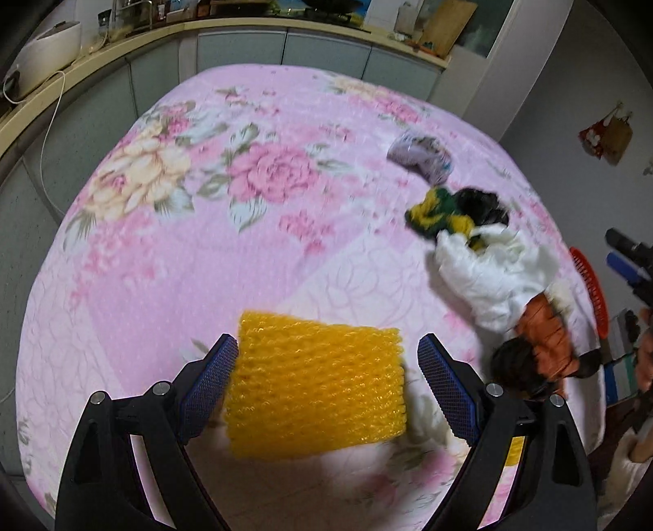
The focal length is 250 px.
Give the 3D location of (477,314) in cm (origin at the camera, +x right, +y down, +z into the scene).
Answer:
(10.3, 3.0, 14.8)

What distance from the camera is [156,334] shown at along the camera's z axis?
0.111 meters

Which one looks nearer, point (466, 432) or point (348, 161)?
point (466, 432)

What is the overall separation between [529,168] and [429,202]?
96.67 inches

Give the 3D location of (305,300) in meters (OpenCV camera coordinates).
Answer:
(-0.012, 0.017, 0.142)

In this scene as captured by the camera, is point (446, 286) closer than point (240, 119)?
Yes

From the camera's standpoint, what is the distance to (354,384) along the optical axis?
0.108 m

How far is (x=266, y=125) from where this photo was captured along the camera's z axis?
0.226m

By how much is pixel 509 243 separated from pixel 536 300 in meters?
0.056

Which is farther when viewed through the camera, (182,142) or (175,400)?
(182,142)

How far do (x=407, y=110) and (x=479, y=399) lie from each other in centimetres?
42.0

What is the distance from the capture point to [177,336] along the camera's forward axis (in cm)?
11.3

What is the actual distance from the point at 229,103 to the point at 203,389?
300 millimetres

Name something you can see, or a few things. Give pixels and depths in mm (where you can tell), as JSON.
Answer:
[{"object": "yellow foam-mesh fruit sleeve", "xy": [316, 382]}, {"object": "green-yellow-black wrapper", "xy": [453, 212], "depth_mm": 185}, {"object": "white crumpled plastic bag", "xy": [486, 277], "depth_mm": 136}, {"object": "silvery purple packet", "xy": [423, 157], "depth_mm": 221}, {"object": "pink floral quilted cover", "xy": [196, 245], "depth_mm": 144}]

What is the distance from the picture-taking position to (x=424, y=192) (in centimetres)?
22.6

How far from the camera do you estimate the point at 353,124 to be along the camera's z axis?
268 mm

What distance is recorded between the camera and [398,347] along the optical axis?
12.1 centimetres

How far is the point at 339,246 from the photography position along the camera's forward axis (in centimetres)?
16.7
